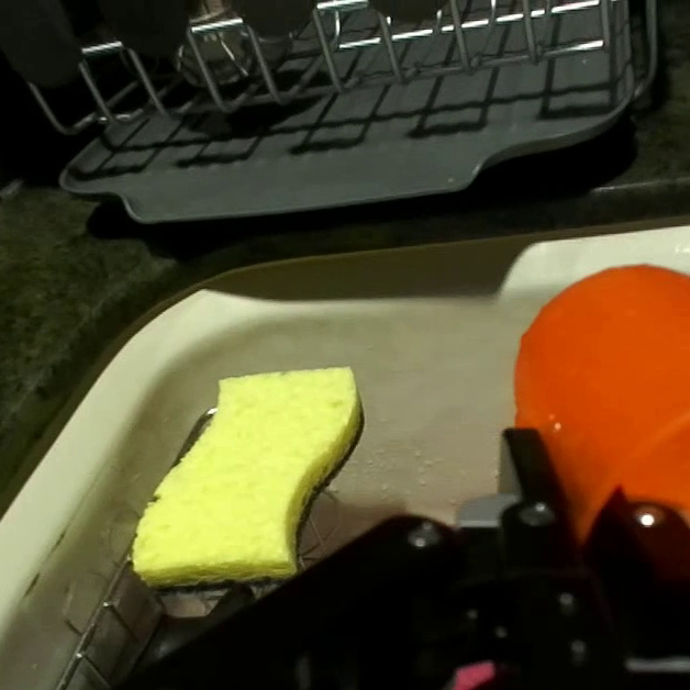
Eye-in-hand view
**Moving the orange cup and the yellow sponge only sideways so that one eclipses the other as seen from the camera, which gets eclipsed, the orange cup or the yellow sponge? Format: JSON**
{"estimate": "the yellow sponge"}

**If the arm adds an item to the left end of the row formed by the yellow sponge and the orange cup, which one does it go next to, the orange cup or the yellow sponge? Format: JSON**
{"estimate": "the yellow sponge"}

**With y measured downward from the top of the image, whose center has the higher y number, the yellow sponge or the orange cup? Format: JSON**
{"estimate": "the yellow sponge"}

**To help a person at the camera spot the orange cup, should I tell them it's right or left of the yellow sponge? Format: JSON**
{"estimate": "right"}

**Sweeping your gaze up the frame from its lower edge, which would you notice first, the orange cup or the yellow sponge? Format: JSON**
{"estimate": "the yellow sponge"}

